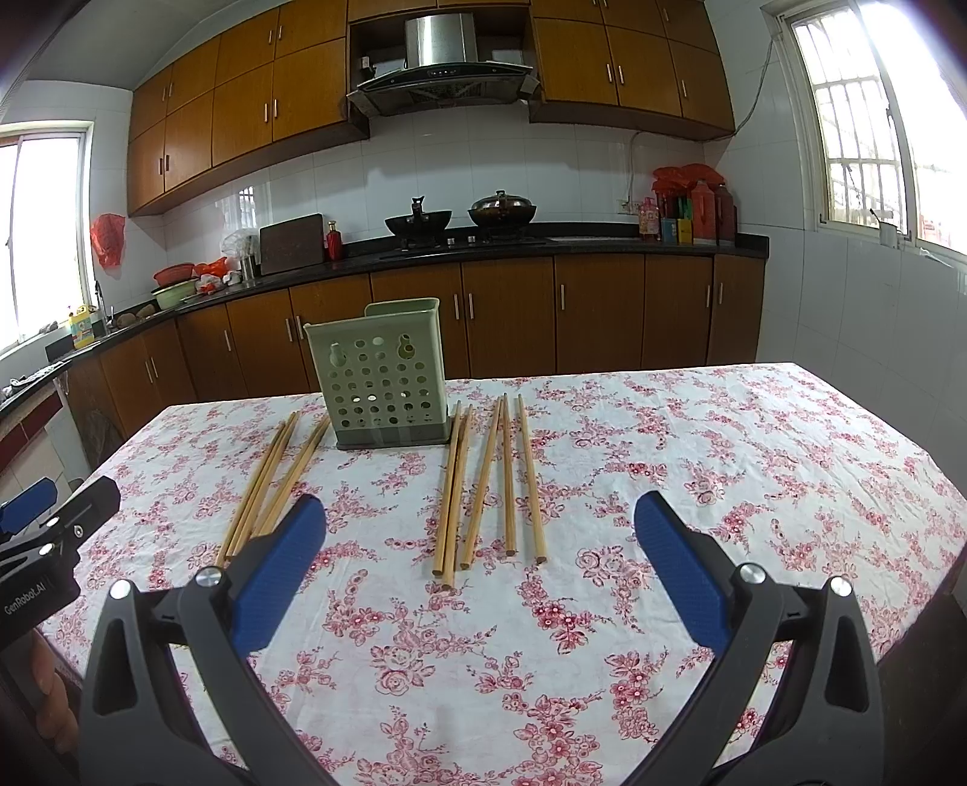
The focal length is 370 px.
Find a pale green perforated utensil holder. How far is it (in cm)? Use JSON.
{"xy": [381, 361], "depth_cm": 34.1}
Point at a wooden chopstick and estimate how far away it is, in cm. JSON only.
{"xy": [529, 454], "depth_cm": 34.4}
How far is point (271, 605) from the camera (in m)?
0.069
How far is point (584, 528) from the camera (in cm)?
25.7
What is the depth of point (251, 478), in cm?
33.1
